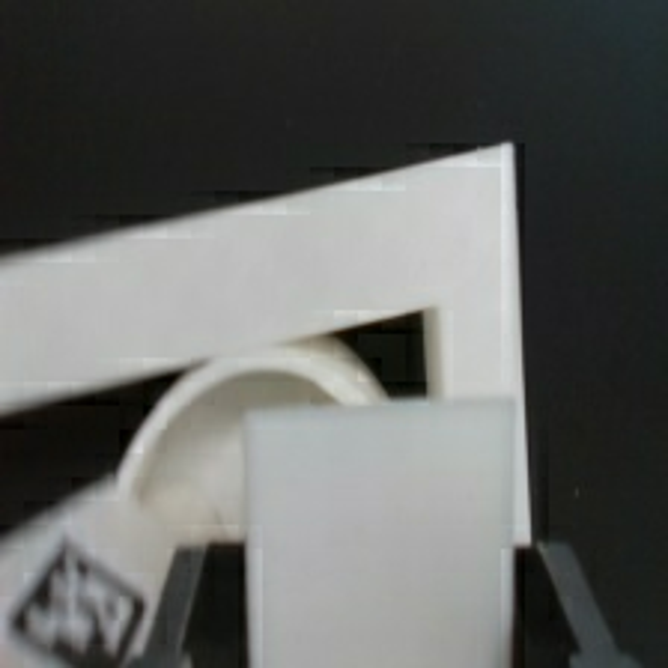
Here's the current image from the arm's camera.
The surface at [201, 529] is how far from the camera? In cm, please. 15
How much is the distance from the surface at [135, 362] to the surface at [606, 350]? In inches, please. 5
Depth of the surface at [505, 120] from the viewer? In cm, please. 14
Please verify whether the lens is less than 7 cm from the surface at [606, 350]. No
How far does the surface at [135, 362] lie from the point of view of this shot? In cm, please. 12
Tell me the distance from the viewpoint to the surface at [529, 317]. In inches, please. 6
